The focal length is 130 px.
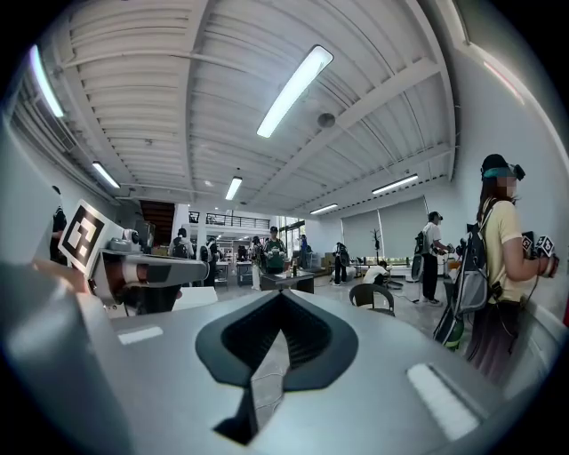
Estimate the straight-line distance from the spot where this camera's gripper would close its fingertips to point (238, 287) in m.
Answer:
4.745

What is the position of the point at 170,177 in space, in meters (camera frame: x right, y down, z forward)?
(-2.913, -1.224, 2.809)

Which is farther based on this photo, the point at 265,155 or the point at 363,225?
the point at 363,225

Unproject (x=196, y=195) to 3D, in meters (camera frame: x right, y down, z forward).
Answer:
(-2.771, -0.950, 3.911)

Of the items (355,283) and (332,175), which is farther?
(355,283)

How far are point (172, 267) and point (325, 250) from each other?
18.340 feet

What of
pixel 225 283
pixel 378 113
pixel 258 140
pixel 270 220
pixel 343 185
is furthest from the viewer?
pixel 270 220

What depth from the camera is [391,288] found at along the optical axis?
2814 millimetres

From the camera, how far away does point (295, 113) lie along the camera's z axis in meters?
1.556

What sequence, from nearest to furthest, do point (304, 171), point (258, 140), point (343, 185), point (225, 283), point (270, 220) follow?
1. point (258, 140)
2. point (304, 171)
3. point (343, 185)
4. point (225, 283)
5. point (270, 220)

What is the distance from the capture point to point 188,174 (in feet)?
8.802

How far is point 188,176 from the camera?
2759 mm

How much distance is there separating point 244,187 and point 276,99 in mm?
2857

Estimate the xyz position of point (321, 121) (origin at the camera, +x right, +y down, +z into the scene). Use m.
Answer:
(0.452, -1.190, 1.301)

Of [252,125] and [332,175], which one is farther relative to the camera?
[332,175]

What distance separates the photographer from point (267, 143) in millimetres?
2148

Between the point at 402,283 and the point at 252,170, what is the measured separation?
5240 mm

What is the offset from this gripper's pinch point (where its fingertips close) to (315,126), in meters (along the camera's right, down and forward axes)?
(0.514, -1.554, 1.669)

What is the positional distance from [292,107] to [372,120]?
1235 mm

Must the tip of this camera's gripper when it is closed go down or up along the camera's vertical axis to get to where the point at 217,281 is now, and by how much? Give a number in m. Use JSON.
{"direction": "down", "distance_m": 1.836}

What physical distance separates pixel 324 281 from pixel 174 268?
5.134 metres

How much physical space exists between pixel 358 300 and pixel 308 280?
3.300 feet

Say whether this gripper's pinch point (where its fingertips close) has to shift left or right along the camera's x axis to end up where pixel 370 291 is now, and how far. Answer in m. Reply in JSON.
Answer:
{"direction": "right", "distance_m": 1.171}

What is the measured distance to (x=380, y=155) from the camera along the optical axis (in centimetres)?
227.9

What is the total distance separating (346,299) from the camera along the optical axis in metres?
2.678

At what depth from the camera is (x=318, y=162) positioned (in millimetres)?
2673

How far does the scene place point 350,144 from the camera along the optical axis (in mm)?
2096
